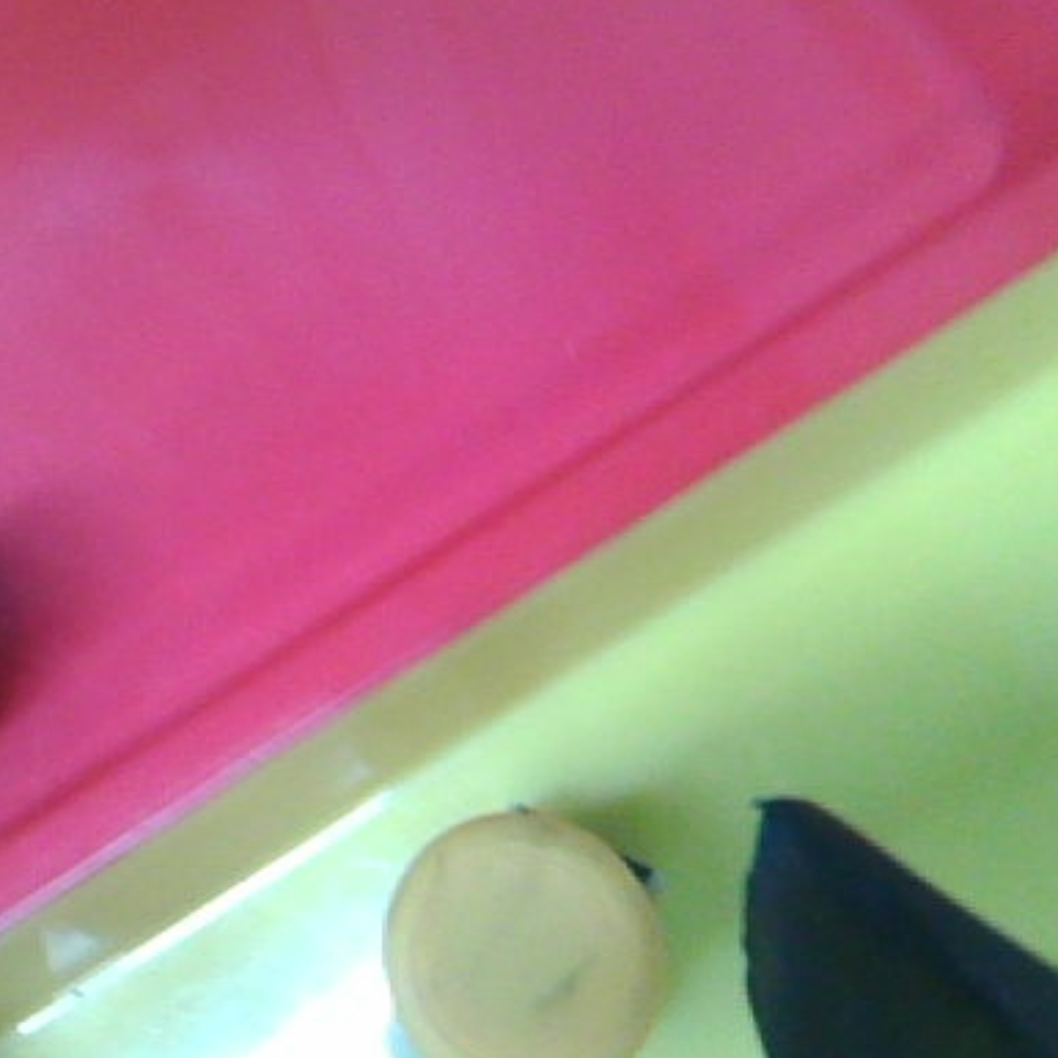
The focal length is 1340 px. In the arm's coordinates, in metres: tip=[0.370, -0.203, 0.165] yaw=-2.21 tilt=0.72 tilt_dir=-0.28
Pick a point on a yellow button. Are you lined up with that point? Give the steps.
Yellow button: at (523, 932)
Where the gripper would land, going straight down: (507, 935)
Error right in the picture ~ 0.001 m
Error up in the picture ~ 0.000 m
Picture right, in the arm's axes = (cos(yaw), sin(yaw)) = (cos(-2.21), sin(-2.21)) = (-0.597, -0.803)
Picture up, in the arm's axes = (-sin(yaw), cos(yaw)) = (0.803, -0.597)
Move = error right * picture right + error up * picture up = 0.001 * (-0.597, -0.803) + 0.000 * (0.803, -0.597) = (-0.001, -0.001) m
New position = tip + move = (0.370, -0.203) + (-0.001, -0.001) = (0.369, -0.204) m
Length of the move = sqrt((-0.001)**2 + (-0.001)**2) = 0.001 m
Lined up (within 0.02 m)? 0.001 < 0.02, so yes
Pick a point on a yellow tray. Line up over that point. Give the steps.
Yellow tray: at (932, 616)
Where the gripper would land, going straight down: (507, 935)
Error right in the picture ~ 0.069 m
Error up in the picture ~ 0.055 m
Picture right, in the arm's axes = (cos(yaw), sin(yaw)) = (cos(-2.21), sin(-2.21)) = (-0.597, -0.803)
Picture up, in the arm's axes = (-sin(yaw), cos(yaw)) = (0.803, -0.597)
Move = error right * picture right + error up * picture up = 0.069 * (-0.597, -0.803) + 0.055 * (0.803, -0.597) = (0.003, -0.088) m
New position = tip + move = (0.370, -0.203) + (0.003, -0.088) = (0.373, -0.291) m
Length of the move = sqrt(0.003**2 + (-0.088)**2) = 0.088 m
Lined up before the move (within 0.02 m)? 0.088 >= 0.02, so no
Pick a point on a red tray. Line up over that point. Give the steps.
Red tray: at (188, 309)
Where the gripper would land, going straight down: (507, 935)
Error right in the picture ~ -0.075 m
Error up in the picture ~ 0.138 m
Picture right, in the arm's axes = (cos(yaw), sin(yaw)) = (cos(-2.21), sin(-2.21)) = (-0.597, -0.803)
Picture up, in the arm's axes = (-sin(yaw), cos(yaw)) = (0.803, -0.597)
Move = error right * picture right + error up * picture up = -0.075 * (-0.597, -0.803) + 0.138 * (0.803, -0.597) = (0.156, -0.022) m
New position = tip + move = (0.370, -0.203) + (0.156, -0.022) = (0.526, -0.225) m
Length of the move = sqrt(0.156**2 + (-0.022)**2) = 0.158 m
Lined up before the move (within 0.02 m)? 0.158 >= 0.02, so no
